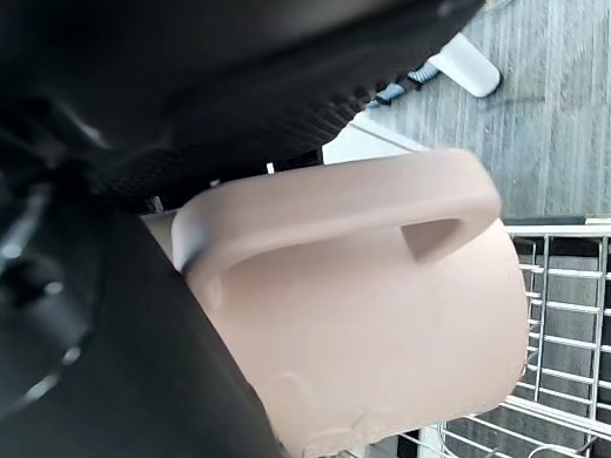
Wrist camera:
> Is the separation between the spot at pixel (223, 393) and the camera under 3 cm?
Nope
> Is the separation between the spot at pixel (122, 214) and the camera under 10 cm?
Yep
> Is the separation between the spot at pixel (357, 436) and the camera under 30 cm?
Yep
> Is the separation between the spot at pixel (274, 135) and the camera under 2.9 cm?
Nope
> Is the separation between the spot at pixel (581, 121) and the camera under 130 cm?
Yep
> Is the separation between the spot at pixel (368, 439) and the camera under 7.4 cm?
Nope
